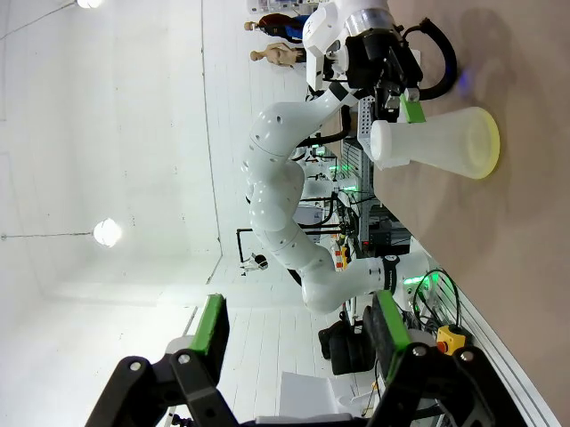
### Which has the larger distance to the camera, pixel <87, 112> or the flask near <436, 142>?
pixel <87, 112>

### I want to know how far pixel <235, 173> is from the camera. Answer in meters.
4.81 metres

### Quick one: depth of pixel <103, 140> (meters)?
4.33 metres

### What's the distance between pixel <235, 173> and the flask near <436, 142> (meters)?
4.63 metres

